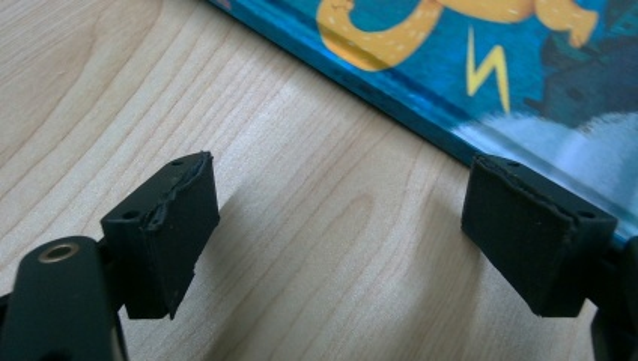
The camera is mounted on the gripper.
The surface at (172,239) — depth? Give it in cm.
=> 6.7cm from the camera.
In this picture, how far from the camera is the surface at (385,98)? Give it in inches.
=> Around 4.4in.
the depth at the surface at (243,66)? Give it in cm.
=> The surface at (243,66) sits about 12.5cm away.
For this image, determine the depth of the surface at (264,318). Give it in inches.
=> Looks like 3.6in.
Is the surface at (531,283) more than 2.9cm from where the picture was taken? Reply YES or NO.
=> YES
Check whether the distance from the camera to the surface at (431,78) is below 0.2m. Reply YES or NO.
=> YES
